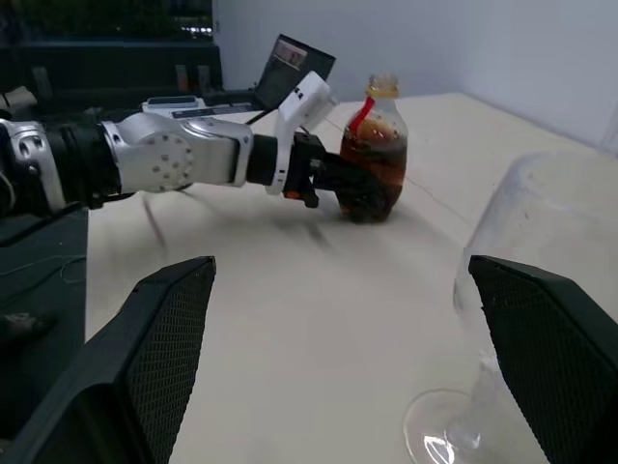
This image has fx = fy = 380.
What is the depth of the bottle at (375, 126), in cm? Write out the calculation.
Physical span ≈ 15.2 cm
Edges: (369, 221), (379, 75)
Apparent span = √((379 − 369)² + (221 − 75)²) = 146 px
Depth = focal length × physical span ÷ apparent span = 380 × 15.2 ÷ 146 = 39.6 cm
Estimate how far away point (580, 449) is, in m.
0.06
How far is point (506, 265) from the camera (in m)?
0.09
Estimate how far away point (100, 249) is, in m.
0.36
